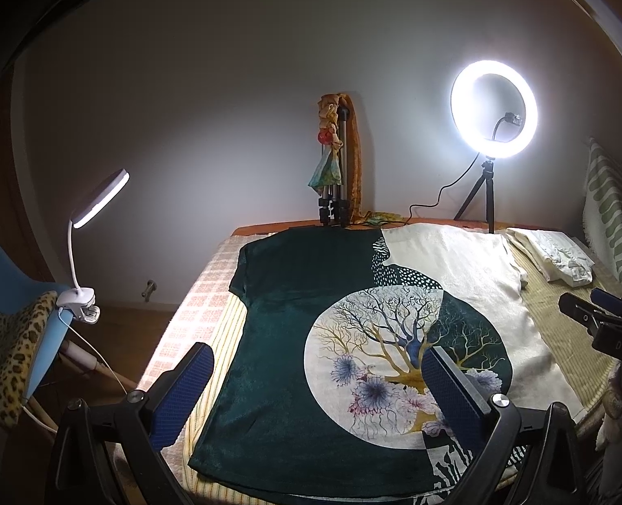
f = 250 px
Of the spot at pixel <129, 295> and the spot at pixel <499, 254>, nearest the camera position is the spot at pixel <499, 254>.
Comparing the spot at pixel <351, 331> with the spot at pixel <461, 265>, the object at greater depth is the spot at pixel <461, 265>.
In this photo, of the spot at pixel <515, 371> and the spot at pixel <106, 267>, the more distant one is the spot at pixel <106, 267>.
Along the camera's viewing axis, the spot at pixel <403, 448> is 17.8 centimetres out.
